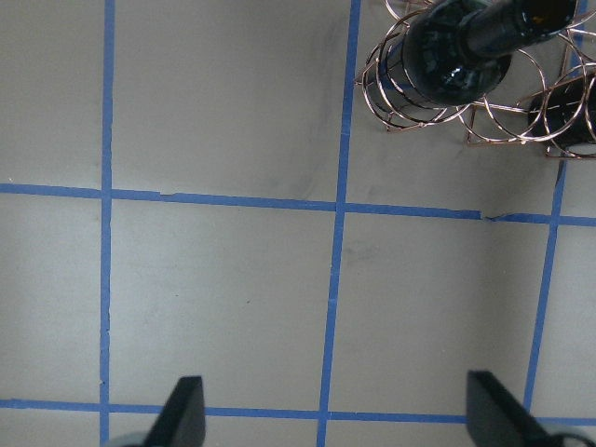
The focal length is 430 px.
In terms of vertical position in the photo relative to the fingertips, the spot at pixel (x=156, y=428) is further down.
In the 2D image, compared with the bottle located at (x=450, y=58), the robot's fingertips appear lower.
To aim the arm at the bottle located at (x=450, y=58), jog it 7.9 cm right and 14.9 cm up.
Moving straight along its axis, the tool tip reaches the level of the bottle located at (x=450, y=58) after 11.5 cm.
